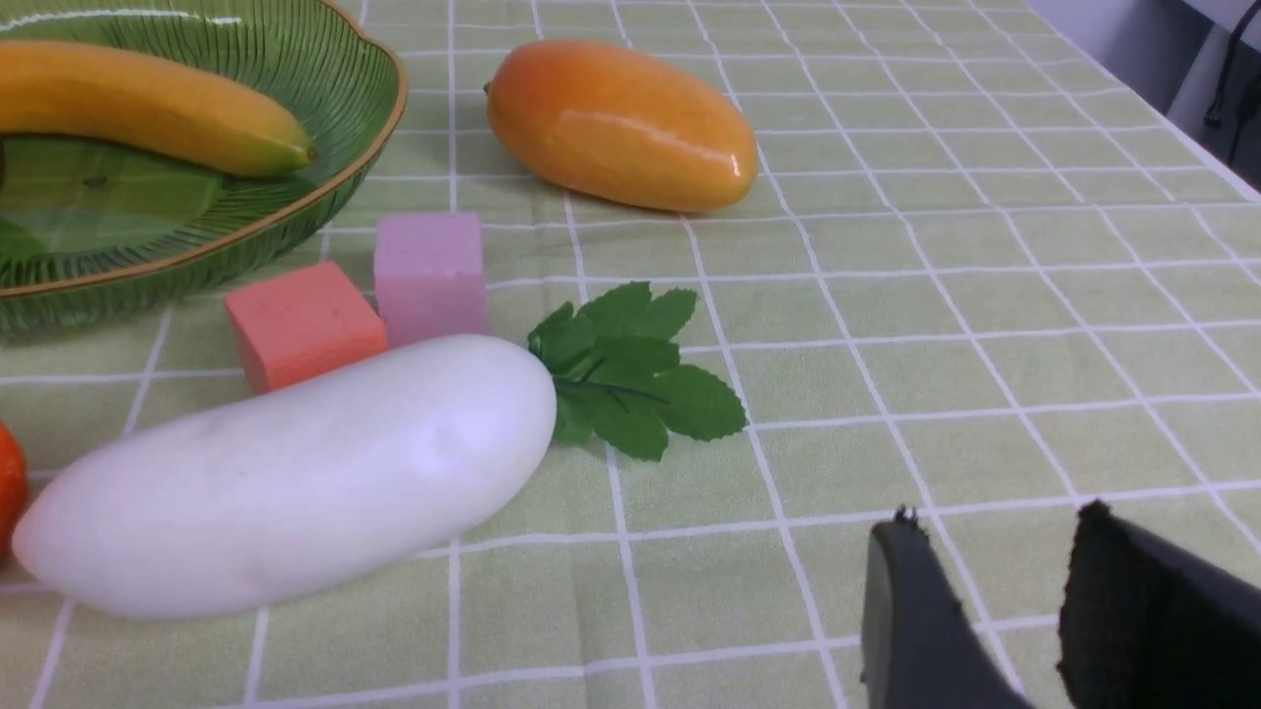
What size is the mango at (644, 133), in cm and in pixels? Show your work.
Real size ≈ 11.8 cm
Opposite edges: (488, 85), (757, 168)
Size in the image = sqrt((757 - 488)^2 + (168 - 85)^2) = 282 px
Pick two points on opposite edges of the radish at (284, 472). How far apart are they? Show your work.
Real size ≈ 4.9 cm
Opposite edges: (260, 396), (322, 589)
Size in the image = sqrt((322 - 260)^2 + (589 - 396)^2) = 203 px
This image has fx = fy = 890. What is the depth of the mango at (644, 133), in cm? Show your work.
Distance from the camera = focal length * real size / size in the image = 890 * 11.8 / 282 = 37.2 cm
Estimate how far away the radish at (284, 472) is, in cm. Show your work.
Distance from the camera = focal length * real size / size in the image = 890 * 4.9 / 203 = 21.5 cm
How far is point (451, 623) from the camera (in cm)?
23.4
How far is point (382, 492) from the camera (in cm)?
21.0
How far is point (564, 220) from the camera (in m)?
0.375
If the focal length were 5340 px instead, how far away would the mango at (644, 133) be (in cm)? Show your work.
Distance from the camera = focal length * real size / size in the image = 5340 * 11.8 / 282 = 223.4 cm
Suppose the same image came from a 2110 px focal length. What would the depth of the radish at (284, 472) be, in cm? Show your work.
Distance from the camera = focal length * real size / size in the image = 2110 * 4.9 / 203 = 50.9 cm
